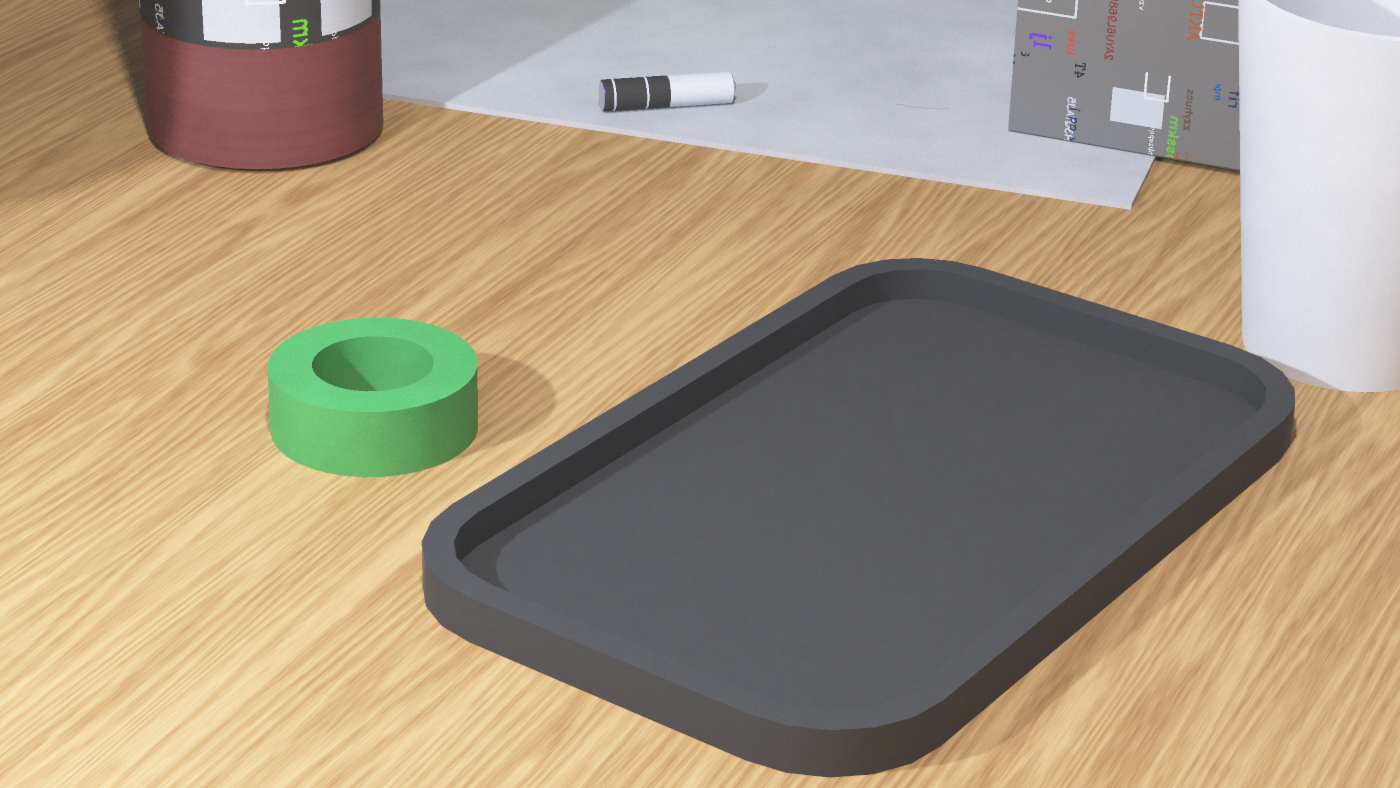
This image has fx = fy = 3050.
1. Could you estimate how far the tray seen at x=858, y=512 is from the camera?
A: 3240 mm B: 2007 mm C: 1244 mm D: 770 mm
D
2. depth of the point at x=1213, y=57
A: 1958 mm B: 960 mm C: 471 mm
B
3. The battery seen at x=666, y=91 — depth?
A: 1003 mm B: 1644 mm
A
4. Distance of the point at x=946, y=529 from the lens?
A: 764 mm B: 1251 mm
A
